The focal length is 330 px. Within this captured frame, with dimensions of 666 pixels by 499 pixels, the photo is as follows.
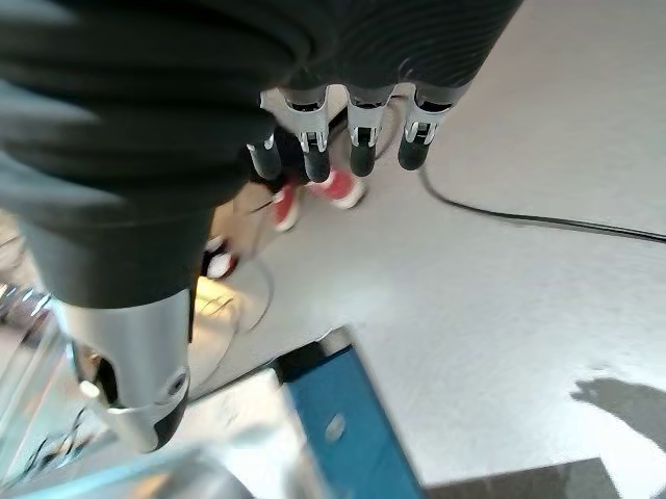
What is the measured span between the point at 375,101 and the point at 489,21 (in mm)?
57

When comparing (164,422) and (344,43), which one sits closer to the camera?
(344,43)

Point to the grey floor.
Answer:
(520, 187)

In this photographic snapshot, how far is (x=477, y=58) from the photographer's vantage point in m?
0.101

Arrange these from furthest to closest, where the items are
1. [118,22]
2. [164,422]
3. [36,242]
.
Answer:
[164,422] > [36,242] > [118,22]

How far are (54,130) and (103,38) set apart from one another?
0.060 ft

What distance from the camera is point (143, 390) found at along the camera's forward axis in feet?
0.548

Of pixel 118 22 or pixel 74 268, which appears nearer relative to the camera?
pixel 118 22

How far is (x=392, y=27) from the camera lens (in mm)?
91

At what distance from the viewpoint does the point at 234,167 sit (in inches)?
3.51

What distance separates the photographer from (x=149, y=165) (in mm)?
69

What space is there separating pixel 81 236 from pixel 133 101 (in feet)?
0.107

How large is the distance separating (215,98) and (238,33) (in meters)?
0.013

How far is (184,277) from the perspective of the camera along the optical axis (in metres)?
0.134

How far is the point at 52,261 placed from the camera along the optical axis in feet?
0.261

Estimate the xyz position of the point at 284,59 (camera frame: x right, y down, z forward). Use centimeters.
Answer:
(-0.7, -4.6, 7.3)

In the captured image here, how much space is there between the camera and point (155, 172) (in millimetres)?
71

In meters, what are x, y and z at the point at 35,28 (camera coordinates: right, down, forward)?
(-0.044, -0.037, 0.050)
